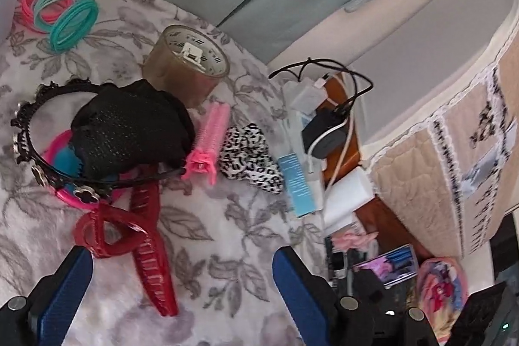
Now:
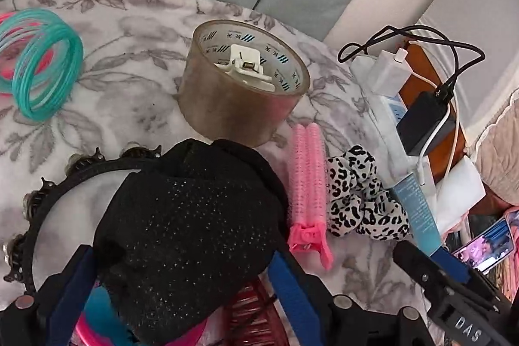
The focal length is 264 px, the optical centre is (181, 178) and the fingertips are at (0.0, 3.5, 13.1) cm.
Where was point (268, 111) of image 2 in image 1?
[195, 83]
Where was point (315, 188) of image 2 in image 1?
[214, 135]
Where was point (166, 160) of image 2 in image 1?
[126, 88]
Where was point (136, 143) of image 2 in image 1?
[111, 80]
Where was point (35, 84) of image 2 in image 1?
[66, 28]
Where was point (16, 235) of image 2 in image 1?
[25, 103]
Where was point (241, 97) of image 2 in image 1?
[180, 70]
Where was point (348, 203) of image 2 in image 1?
[236, 154]
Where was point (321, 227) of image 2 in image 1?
[212, 156]
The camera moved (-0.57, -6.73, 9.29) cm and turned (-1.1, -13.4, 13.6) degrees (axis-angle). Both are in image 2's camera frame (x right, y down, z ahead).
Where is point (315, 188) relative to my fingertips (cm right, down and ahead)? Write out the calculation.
Same point in image 1: (214, 135)
Lens distortion: significant, but it mostly cancels in the depth
Without the rotation = (214, 135) rotated by (1.1, 13.4, -13.6) degrees = (267, 113)
Shift in y = 113 - 188 = -75 px
Pixels from centre = 113 - 178 = -65 px
Depth = (focal length * move down - pixels from centre * move ahead) / shift = (264 * (-6.73) - (-65) * 9.29) / (-75) = (-1776.72 - (-603.85)) / (-75) = -1172.87 / (-75) = 15.6 cm
Right of the camera ≈ 8.7 cm
Down from the camera ≈ 0.7 cm
From the fingertips = (right, down, depth) - fingertips = (8.7, 0.7, 15.6) - (0.0, 3.5, 13.1) = (8.7, -2.8, 2.5) cm
Is that point where the fingertips would close? no
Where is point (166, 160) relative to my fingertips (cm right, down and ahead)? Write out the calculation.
Same point in image 1: (126, 88)
Lens distortion: too large to triangulate
Depth ≈ 12.4 cm
Right of the camera = (x - centre x) * depth / focal length = (166 - 181) * 12.4 / 264 = -0.7 cm
Down from the camera = (y - centre y) * depth / focal length = (160 - 178) * 12.4 / 264 = -0.8 cm
From the fingertips = (right, down, depth) - fingertips = (-0.7, -0.8, 12.4) - (0.0, 3.5, 13.1) = (-0.7, -4.3, -0.7) cm
Is that point where the fingertips would close? no
